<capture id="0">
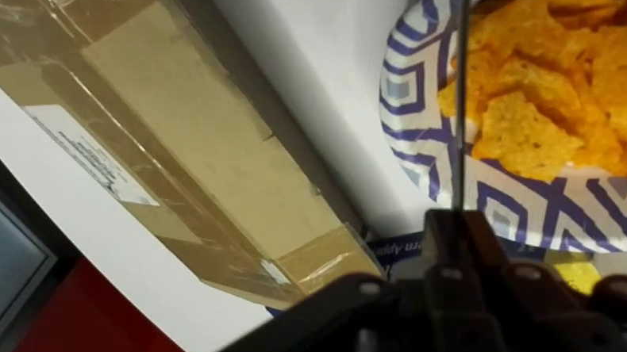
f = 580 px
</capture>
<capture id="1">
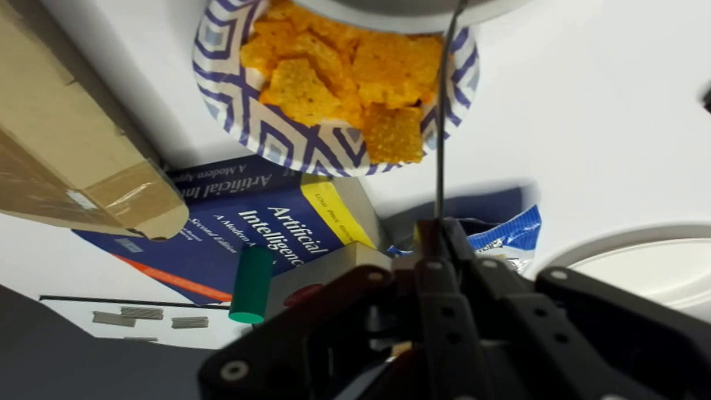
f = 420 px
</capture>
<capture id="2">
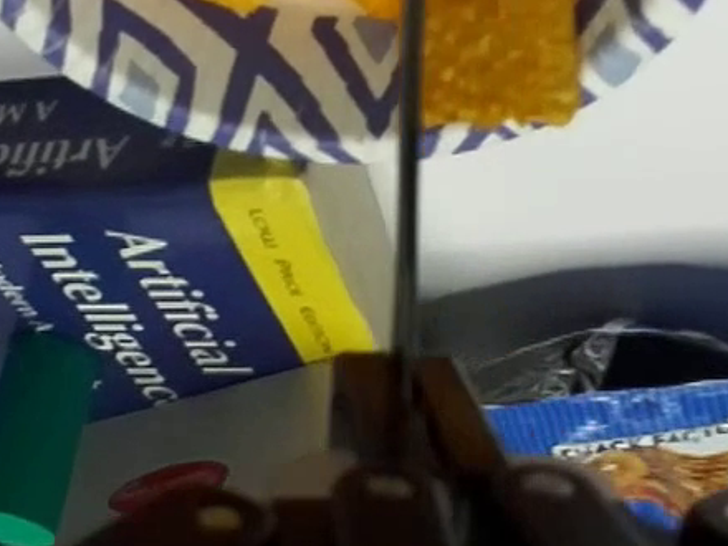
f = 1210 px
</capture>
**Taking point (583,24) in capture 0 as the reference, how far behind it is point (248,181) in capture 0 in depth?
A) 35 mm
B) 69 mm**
B

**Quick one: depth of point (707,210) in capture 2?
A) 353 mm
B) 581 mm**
A

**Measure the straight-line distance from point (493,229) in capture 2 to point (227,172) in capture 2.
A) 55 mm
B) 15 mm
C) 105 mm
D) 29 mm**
C

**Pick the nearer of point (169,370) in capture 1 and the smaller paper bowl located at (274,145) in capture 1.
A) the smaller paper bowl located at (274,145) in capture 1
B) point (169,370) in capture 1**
A

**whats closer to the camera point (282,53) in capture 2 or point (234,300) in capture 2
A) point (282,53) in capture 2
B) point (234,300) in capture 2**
A

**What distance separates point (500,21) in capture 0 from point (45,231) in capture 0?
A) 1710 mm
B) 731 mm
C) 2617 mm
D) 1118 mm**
C

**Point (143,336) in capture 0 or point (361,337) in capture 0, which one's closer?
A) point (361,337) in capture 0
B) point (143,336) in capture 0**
A

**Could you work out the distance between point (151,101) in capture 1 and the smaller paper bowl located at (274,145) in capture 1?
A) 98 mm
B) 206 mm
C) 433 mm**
A

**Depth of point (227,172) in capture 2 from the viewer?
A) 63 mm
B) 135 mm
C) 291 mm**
C

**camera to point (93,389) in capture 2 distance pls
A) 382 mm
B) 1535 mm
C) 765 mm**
A

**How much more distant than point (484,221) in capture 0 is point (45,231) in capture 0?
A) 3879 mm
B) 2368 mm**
B

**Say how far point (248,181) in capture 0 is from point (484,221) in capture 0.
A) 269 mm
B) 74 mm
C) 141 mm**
C

